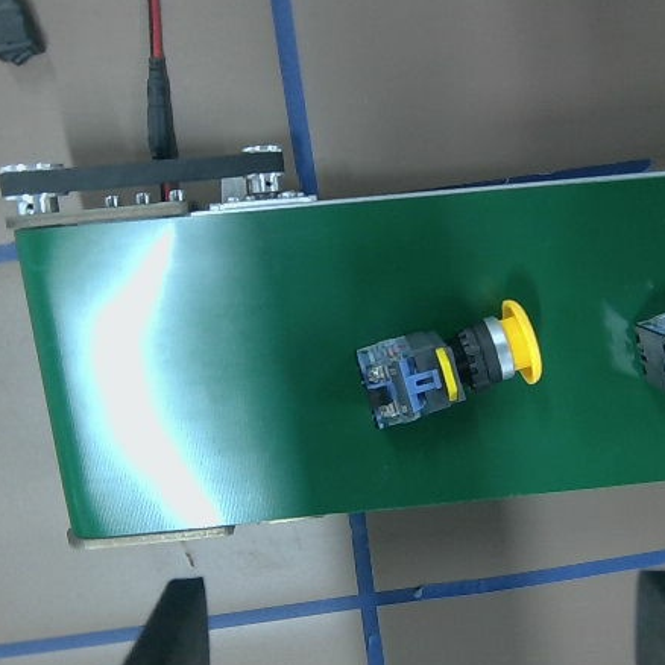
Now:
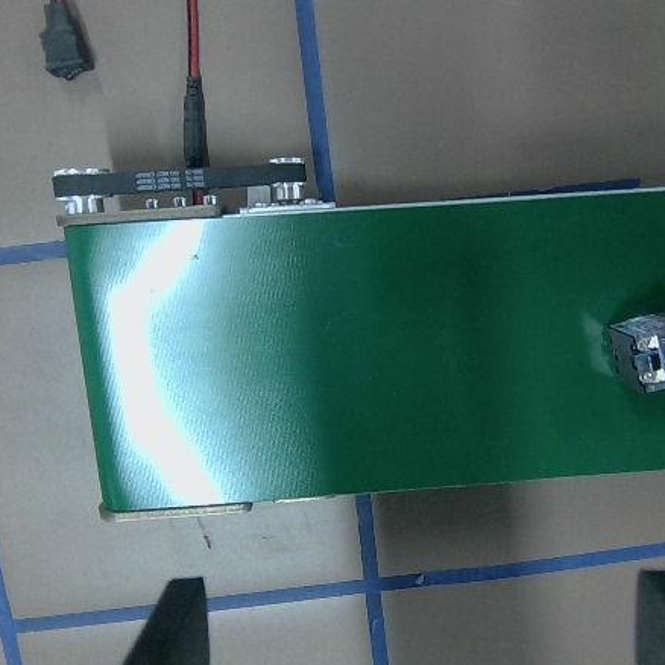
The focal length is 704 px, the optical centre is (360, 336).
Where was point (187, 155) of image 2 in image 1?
[152, 146]
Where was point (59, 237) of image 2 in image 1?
[13, 240]
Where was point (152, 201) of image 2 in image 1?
[112, 198]
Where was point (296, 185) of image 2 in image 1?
[274, 177]
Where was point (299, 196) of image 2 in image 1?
[277, 188]
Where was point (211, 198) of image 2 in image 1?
[178, 193]
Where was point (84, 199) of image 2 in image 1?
[35, 198]
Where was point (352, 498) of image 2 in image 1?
[345, 515]
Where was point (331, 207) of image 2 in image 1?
[312, 200]
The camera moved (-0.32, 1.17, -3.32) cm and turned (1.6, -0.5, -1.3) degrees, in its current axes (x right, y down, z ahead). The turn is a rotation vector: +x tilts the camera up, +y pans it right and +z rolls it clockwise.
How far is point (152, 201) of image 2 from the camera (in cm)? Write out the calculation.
In image 1: (112, 198)
Lens distortion: small
Without the rotation = (112, 198) rotated by (-1.6, 0.5, 1.3) degrees = (123, 213)
Disparity in x = 123 − 152 = -29 px
Pixels from centre = 123 − 360 = -237 px
Depth = (focal length × move right − pixels from centre × move ahead) ÷ disparity = (704 × (-0.32) − (-237) × (-3.32)) ÷ (-29) = (-225.28 − 786.84) ÷ (-29) = -1012.12 ÷ (-29) = 34.9 cm
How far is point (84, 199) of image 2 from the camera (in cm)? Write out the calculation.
In image 1: (35, 198)
Lens distortion: small
Without the rotation = (35, 198) rotated by (-1.6, 0.5, 1.3) degrees = (47, 212)
Disparity in x = 47 − 84 = -37 px
Pixels from centre = 47 − 360 = -313 px
Depth = (focal length × move right − pixels from centre × move ahead) ÷ disparity = (704 × (-0.32) − (-313) × (-3.32)) ÷ (-37) = (-225.28 − 1039.16) ÷ (-37) = -1264.44 ÷ (-37) = 34.2 cm
